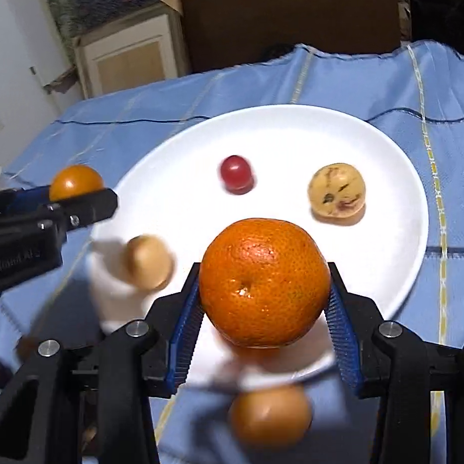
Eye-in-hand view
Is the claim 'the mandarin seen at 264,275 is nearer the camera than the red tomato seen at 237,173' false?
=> No
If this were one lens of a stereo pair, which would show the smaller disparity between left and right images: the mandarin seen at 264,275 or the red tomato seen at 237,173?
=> The red tomato
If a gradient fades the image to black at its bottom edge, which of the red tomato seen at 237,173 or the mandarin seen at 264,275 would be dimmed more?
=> The mandarin
